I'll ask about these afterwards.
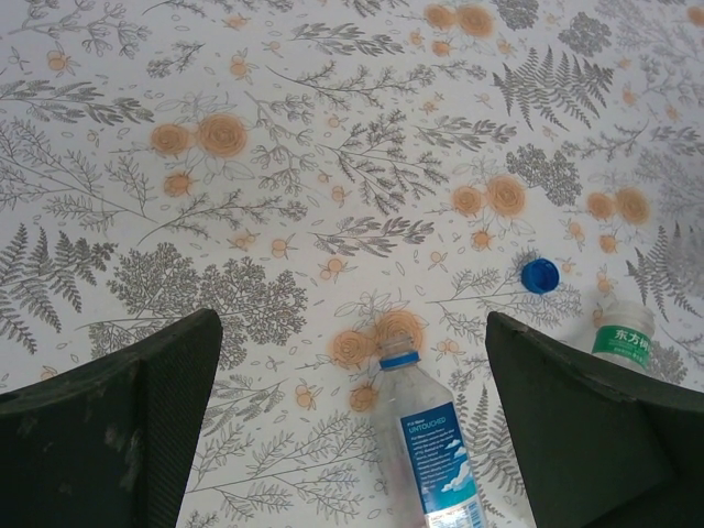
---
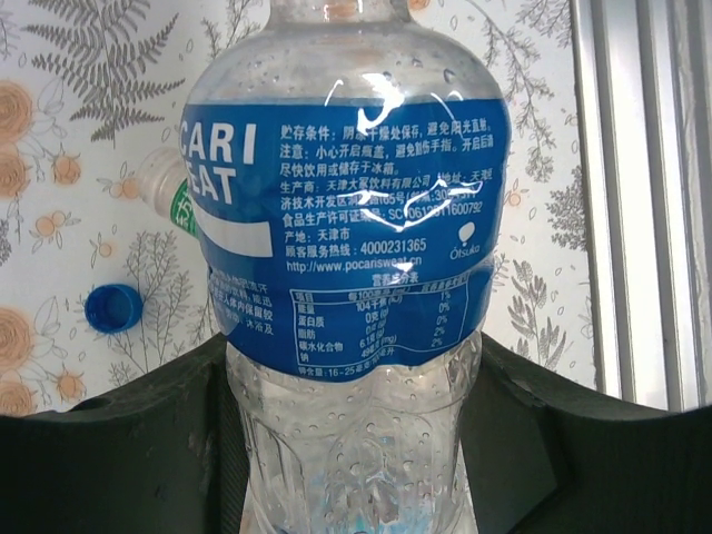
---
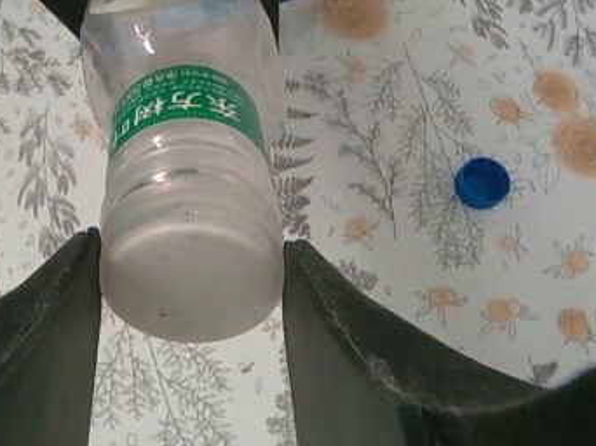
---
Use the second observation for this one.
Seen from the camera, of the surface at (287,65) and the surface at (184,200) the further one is the surface at (184,200).
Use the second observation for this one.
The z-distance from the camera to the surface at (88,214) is 0.279 metres.
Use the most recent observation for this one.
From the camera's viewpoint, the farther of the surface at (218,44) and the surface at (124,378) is the surface at (124,378).
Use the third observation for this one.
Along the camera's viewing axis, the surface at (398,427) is 0.067 metres out.
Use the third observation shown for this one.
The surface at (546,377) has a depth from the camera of 0.420 metres.
